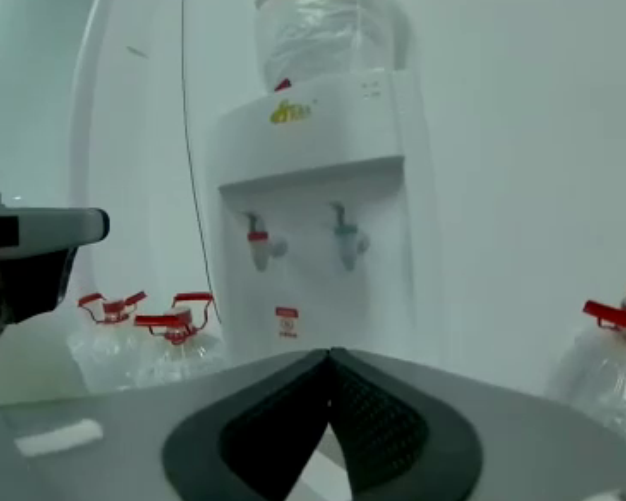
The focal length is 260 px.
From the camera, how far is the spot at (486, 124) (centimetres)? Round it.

43 cm

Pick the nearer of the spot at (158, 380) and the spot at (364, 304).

The spot at (364, 304)

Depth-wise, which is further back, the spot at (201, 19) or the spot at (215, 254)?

The spot at (201, 19)

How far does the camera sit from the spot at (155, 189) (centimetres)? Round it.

83 cm

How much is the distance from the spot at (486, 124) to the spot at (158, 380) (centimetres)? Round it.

84 cm

